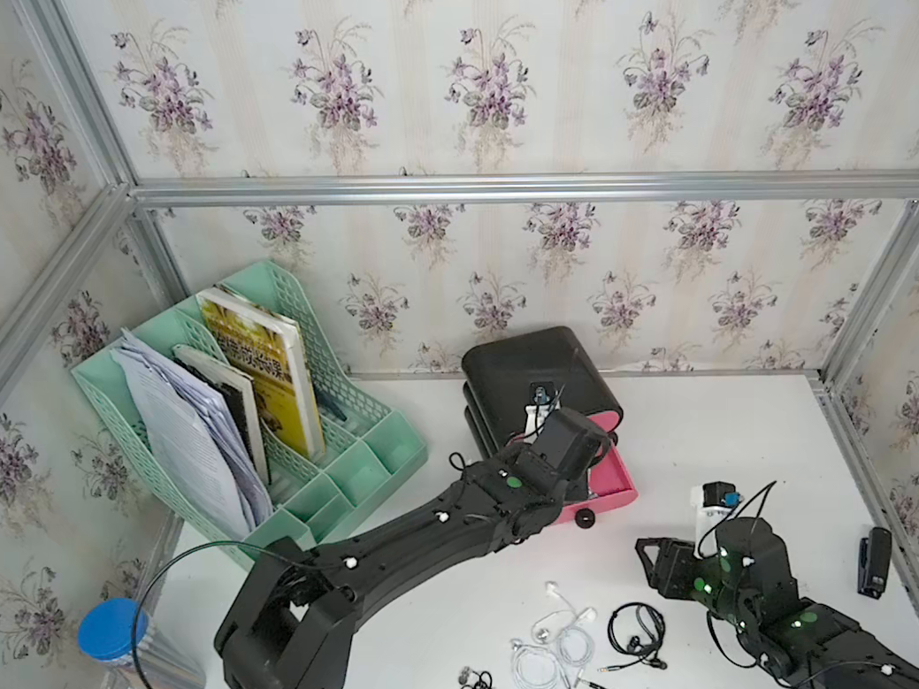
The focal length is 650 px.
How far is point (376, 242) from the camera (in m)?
1.060
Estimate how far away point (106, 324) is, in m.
0.945
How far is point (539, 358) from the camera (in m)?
1.023
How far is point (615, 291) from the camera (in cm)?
114.2
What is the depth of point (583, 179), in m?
0.982
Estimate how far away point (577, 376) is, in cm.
99.6
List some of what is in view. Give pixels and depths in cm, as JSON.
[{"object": "white paper stack", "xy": [191, 424], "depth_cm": 77.6}, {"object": "yellow book", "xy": [269, 347], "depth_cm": 92.8}, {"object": "green desk organizer", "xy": [227, 394], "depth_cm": 92.9}, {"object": "black stapler", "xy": [874, 550], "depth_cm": 95.6}, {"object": "black white notebook", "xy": [241, 390], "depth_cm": 92.4}]
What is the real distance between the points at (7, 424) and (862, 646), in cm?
94.8
